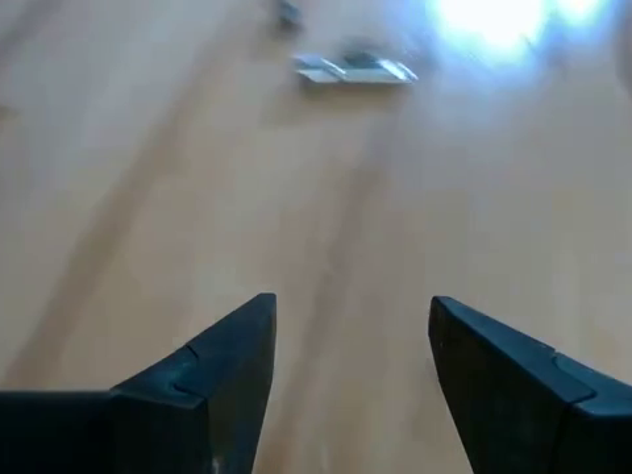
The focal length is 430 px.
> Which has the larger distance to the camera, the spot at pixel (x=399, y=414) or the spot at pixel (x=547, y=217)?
the spot at pixel (x=547, y=217)
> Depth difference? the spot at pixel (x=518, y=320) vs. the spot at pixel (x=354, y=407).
around 1.2 inches
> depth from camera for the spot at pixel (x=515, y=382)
around 2.6 inches
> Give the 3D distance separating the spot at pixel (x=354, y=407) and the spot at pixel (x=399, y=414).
around 0.7 inches
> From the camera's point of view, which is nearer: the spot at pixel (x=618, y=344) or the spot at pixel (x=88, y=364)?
the spot at pixel (x=88, y=364)
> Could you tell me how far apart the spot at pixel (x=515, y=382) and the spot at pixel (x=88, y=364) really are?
around 6.3 inches
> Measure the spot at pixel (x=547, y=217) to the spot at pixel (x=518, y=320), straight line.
around 2.7 inches
